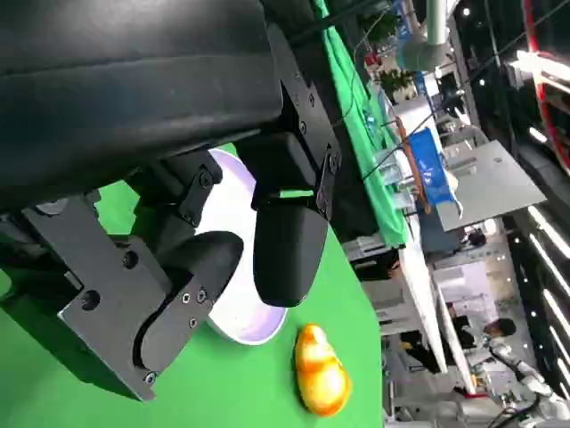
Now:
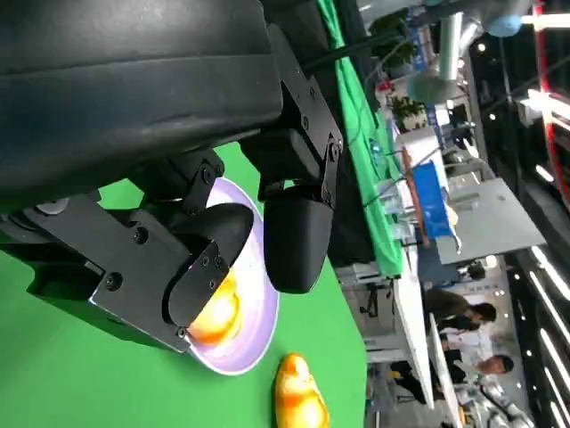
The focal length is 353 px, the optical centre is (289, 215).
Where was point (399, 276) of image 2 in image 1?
[404, 246]
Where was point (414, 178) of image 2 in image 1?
[411, 146]
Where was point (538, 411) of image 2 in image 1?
[546, 368]
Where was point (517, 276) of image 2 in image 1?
[517, 240]
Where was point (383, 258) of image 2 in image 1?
[386, 228]
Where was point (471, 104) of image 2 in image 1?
[460, 71]
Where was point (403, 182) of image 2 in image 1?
[400, 151]
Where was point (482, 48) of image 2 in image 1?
[467, 13]
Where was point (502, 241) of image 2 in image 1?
[502, 202]
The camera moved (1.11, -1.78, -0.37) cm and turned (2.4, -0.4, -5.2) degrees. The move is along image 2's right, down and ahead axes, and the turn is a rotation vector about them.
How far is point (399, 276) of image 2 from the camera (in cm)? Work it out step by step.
Same point in image 1: (404, 246)
Lens distortion: small
With the camera's turn undone = (404, 246) rotated by (-2.4, 0.4, 5.2) degrees = (403, 272)
Parallax in x = 403 - 399 = 4 px, too small to triangulate
Depth by eye: about 110.3 cm
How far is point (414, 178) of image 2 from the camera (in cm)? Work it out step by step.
Same point in image 1: (411, 146)
Lens distortion: small
With the camera's turn undone = (411, 146) rotated by (-2.4, 0.4, 5.2) degrees = (418, 172)
Parallax in y = 172 - 178 = -6 px, too small to triangulate
Depth by eye: about 101.1 cm
